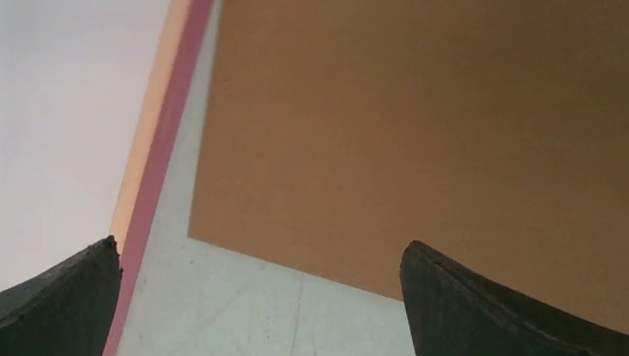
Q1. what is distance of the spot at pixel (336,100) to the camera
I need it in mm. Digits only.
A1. 261

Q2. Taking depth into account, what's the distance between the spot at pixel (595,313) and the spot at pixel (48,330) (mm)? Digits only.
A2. 209

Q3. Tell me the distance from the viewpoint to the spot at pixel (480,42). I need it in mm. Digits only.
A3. 233

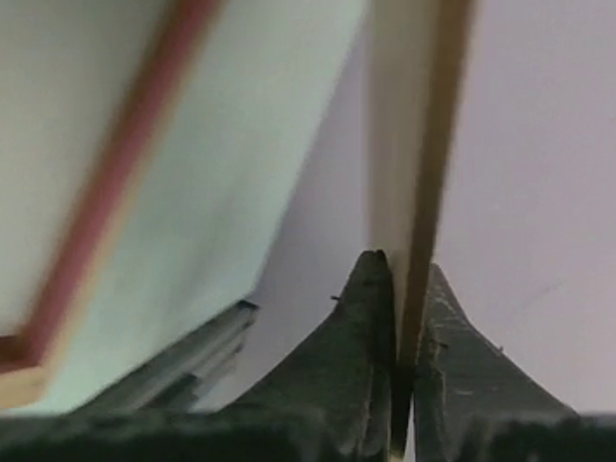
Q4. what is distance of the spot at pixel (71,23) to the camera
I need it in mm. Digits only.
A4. 241

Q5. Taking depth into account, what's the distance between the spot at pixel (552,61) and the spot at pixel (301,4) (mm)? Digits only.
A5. 387

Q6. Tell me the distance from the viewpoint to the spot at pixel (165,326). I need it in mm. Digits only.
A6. 521

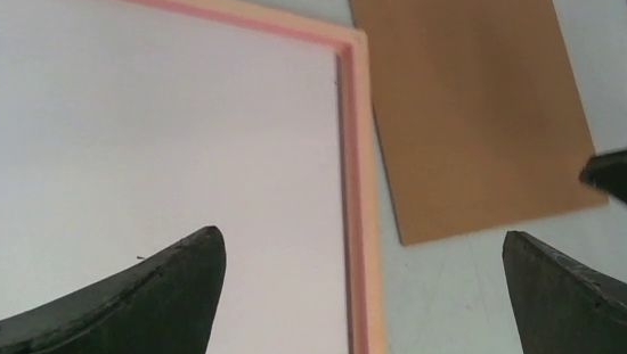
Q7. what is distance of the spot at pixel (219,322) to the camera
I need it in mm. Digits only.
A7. 345

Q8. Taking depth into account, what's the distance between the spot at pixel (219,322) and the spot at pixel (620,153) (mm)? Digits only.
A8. 304

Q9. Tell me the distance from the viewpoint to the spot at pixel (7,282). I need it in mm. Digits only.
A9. 304

